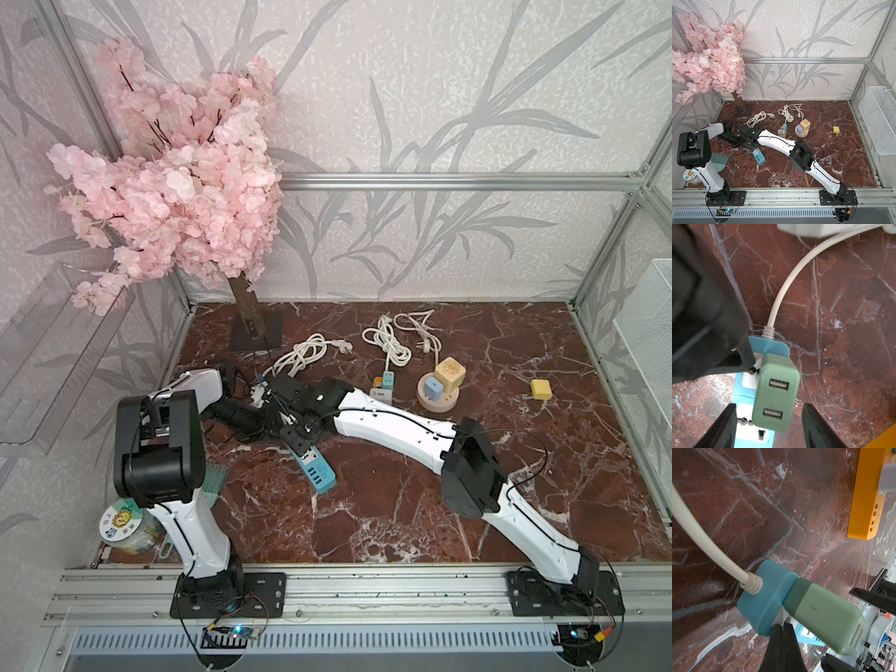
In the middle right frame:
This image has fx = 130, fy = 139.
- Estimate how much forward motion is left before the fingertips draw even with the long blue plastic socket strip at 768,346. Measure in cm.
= 4.3
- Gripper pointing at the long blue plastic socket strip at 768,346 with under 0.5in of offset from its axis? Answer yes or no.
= No.
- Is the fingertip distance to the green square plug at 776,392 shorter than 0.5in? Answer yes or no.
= No.
